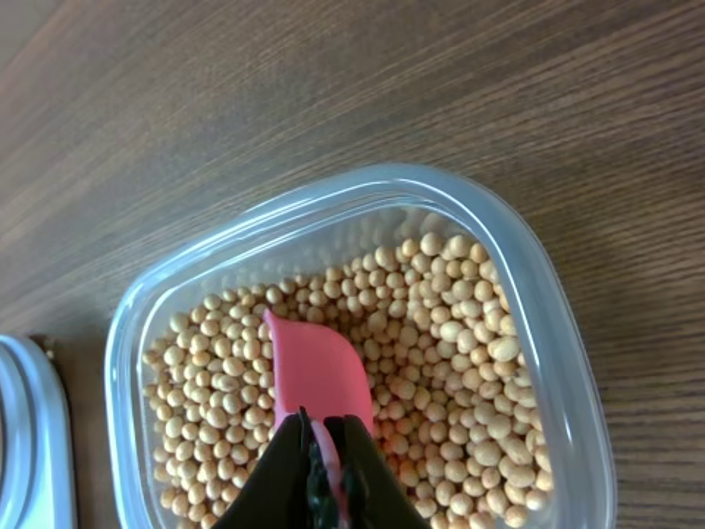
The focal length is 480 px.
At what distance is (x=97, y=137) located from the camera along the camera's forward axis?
331 millimetres

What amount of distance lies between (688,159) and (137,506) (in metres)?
0.216

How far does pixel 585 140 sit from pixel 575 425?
10.6cm

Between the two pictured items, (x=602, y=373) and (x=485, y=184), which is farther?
(x=485, y=184)

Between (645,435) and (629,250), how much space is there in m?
0.057

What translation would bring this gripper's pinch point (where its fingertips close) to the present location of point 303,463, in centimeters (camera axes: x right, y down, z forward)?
(-0.2, -0.4, -2.1)

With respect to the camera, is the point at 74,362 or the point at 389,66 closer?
the point at 389,66

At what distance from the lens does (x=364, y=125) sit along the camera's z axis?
0.696ft

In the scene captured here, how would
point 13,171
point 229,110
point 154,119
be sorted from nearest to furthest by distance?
point 229,110 → point 154,119 → point 13,171

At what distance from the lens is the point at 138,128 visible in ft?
1.002

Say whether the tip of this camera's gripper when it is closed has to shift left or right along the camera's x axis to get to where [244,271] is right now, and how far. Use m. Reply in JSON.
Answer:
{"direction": "left", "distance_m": 0.032}

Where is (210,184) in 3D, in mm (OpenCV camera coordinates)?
(-80, -45, 263)

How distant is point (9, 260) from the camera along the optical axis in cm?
39.3

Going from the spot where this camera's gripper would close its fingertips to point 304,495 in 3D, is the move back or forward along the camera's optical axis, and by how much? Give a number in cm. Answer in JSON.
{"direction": "back", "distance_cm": 2.2}

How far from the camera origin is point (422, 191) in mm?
117

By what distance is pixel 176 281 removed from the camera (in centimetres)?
16.9

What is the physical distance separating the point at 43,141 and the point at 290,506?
1.372ft

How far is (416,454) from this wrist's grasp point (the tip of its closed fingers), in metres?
0.068

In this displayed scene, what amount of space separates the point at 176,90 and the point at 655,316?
0.893ft

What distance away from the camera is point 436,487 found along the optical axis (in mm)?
145

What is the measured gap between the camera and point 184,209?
0.273m

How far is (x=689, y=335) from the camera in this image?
0.480ft

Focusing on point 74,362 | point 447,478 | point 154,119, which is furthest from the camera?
point 74,362

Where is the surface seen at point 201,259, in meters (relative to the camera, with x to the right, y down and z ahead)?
(-0.052, -0.002, 0.161)

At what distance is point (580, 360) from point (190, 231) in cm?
22.3

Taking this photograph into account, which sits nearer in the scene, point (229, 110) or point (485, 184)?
point (485, 184)

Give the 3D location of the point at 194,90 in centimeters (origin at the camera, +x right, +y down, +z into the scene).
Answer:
(-9.4, -10.4, 27.8)
